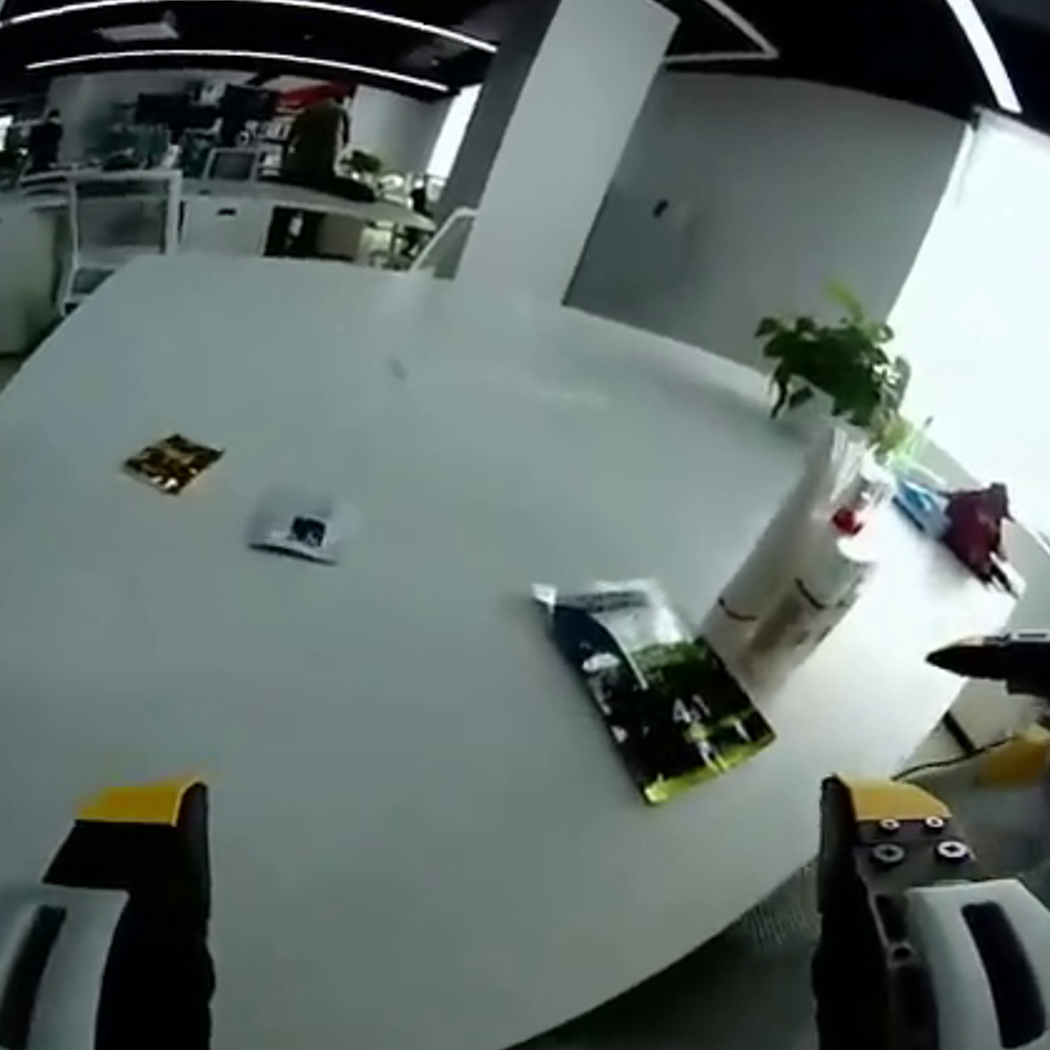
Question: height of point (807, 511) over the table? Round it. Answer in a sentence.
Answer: Its height is 13 cm.

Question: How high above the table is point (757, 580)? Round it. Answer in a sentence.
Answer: It's 7 cm up.

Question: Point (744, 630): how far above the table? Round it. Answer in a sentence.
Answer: It's 3 cm up.

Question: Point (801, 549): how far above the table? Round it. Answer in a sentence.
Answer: Its height is 10 cm.

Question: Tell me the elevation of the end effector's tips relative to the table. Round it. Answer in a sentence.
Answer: The drop is 12 cm.

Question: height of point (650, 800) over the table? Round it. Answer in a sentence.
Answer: It's 0 cm up.

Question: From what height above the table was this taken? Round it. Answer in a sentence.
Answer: It's 23 cm up.

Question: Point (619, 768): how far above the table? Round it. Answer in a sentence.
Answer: It's 0 cm up.

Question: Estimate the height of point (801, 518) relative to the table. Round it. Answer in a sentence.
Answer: Its height is 12 cm.

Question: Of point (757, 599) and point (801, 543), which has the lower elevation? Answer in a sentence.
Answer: It's point (757, 599).

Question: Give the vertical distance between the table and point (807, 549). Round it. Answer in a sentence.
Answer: Its height is 11 cm.

